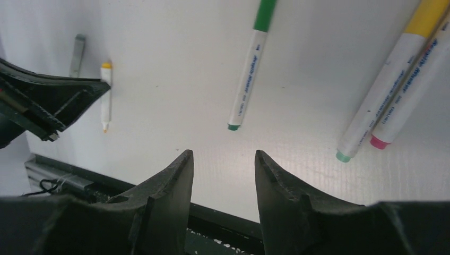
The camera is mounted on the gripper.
The lateral move that lines the hand up with the white pen @ x=106, y=66 is 17.1 cm to the left.
The fingertips would draw even with the white pen @ x=106, y=66 after a forward move of 19.5 cm.
